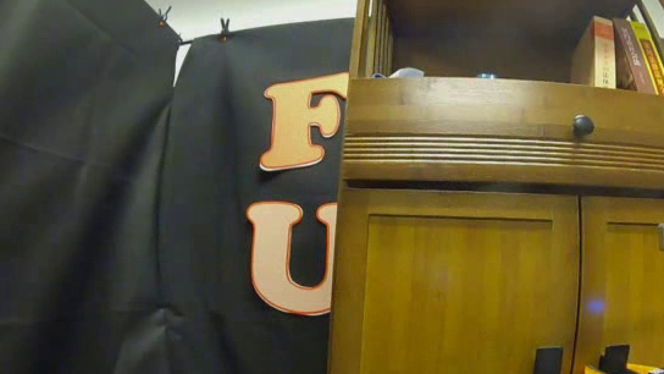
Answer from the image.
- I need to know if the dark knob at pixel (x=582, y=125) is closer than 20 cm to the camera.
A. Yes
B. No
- B.
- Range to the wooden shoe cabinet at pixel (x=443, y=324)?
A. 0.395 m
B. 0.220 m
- A.
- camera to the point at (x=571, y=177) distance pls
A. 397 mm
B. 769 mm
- A.
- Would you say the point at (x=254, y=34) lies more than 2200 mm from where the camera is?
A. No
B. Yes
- A.
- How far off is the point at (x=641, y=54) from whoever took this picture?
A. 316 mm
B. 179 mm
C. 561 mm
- C.
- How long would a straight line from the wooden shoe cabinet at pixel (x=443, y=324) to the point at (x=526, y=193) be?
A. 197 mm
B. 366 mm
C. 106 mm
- A.
